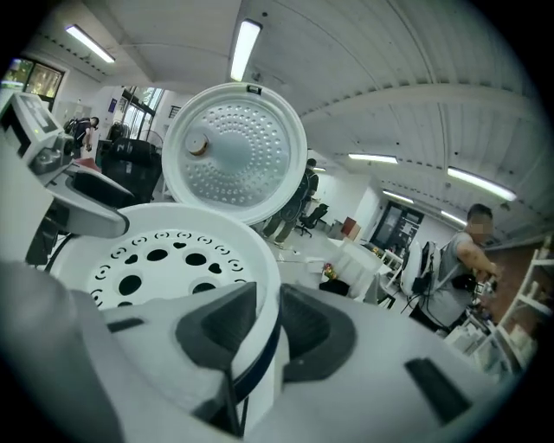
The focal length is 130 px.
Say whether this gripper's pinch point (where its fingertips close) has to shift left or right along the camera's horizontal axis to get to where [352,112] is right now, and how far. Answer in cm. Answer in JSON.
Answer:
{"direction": "right", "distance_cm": 148.8}

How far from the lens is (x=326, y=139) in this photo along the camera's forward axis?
323.9 centimetres

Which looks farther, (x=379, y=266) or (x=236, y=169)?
(x=379, y=266)

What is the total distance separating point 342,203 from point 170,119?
27.398 feet

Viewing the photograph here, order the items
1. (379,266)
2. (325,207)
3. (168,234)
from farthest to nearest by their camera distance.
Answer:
(325,207) → (379,266) → (168,234)

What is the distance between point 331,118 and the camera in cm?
220.8

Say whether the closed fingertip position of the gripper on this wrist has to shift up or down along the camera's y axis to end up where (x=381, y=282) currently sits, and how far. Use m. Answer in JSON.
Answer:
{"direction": "down", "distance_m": 0.443}

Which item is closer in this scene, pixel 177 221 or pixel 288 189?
pixel 177 221

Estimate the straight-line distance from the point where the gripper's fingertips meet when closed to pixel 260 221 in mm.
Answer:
134

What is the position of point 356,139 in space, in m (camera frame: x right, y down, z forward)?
(2.112, -1.989, 2.532)

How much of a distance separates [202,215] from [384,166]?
186.23 inches

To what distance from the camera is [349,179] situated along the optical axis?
14.591 feet

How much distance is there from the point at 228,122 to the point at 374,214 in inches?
251.87

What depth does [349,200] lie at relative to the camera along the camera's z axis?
4473mm

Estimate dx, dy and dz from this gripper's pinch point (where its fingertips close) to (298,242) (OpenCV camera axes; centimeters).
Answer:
(70.4, 46.6, 299.2)

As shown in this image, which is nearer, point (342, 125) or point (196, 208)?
point (196, 208)

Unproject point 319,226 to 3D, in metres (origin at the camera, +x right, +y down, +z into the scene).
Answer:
(2.159, 0.212, 5.376)

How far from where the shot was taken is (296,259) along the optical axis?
7.704 feet

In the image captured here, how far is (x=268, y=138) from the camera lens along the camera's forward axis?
0.673 ft

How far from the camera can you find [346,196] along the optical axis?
4546 mm

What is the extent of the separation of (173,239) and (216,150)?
164mm

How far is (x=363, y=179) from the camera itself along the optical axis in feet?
13.214

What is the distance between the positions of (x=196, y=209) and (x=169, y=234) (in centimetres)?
5.2

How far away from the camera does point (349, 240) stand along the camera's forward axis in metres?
1.260

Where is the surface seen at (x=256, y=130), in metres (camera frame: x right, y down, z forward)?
(-0.022, -0.159, 0.200)

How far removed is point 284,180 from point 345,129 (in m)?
3.376

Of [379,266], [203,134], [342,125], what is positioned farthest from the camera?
[342,125]
